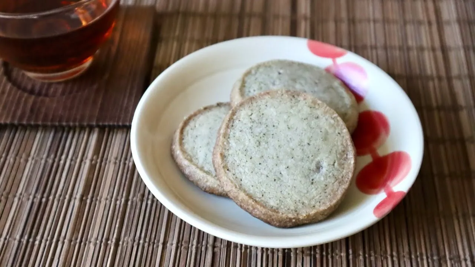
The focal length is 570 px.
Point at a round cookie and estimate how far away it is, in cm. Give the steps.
Location: (284, 157)
Edges: (222, 123), (345, 191)
Size in the image = sqrt((345 - 222)^2 + (191 - 123)^2) = 141 px
True size: about 6.0 cm
Distance = focal length * true size / size in the image = 570 * 6.0 / 141 = 24.3 cm
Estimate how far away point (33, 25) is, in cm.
26.3
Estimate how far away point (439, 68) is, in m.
0.319
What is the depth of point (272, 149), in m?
0.245
